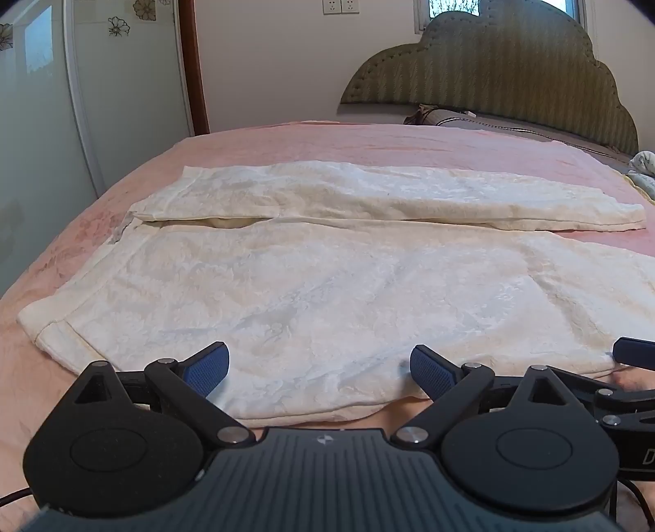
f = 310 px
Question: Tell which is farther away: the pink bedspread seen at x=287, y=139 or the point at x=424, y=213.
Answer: The pink bedspread seen at x=287, y=139

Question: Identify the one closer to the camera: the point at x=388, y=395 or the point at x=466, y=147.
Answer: The point at x=388, y=395

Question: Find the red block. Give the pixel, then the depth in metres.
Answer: Not in frame

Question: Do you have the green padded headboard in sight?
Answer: Yes

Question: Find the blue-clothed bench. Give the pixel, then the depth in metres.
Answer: Blue-clothed bench not found

